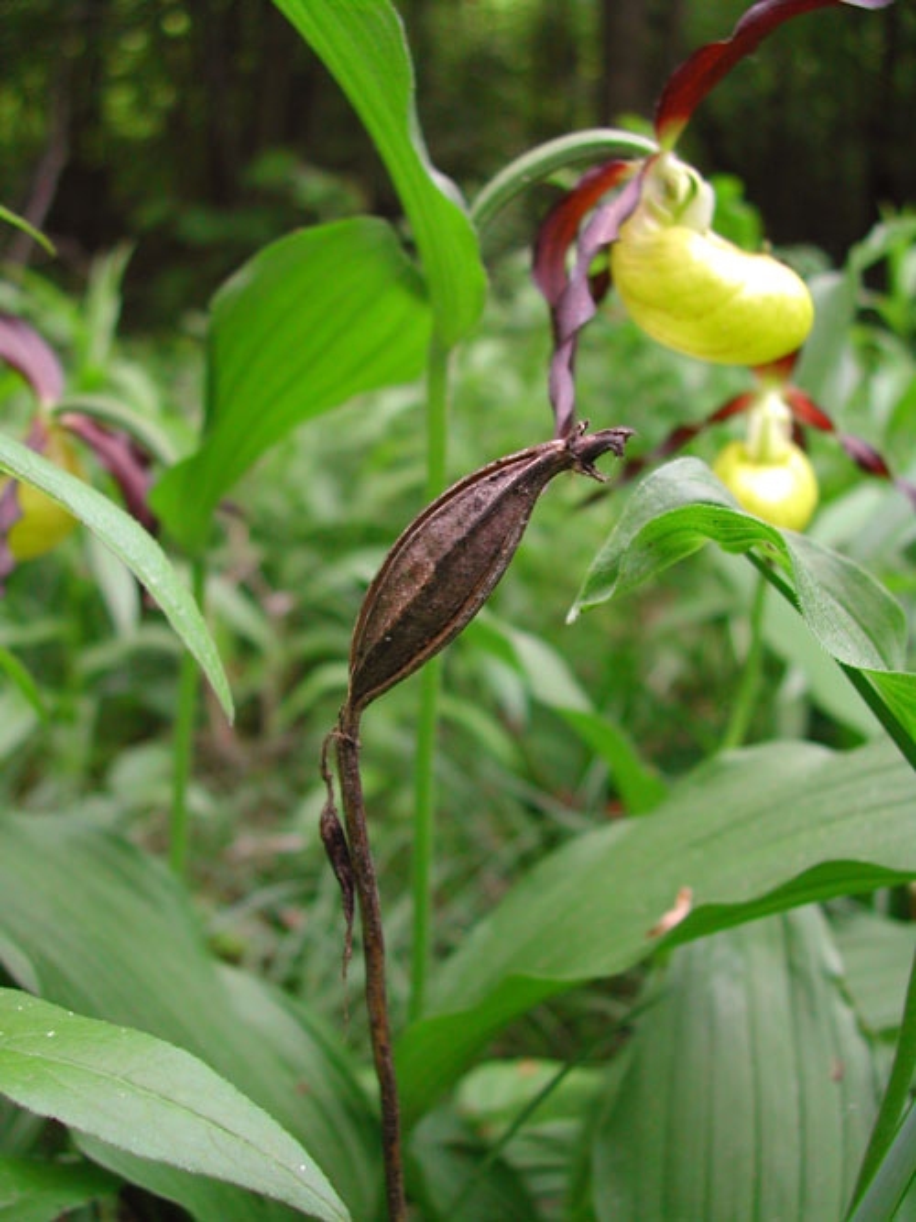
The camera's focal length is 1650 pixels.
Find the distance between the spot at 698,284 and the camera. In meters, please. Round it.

0.27 m

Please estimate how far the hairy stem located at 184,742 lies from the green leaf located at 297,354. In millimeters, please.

77 mm

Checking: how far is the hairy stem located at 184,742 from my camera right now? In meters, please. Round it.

0.31 m

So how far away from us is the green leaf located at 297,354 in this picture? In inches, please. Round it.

11 in

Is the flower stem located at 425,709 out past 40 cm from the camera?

no

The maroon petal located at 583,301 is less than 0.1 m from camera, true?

no

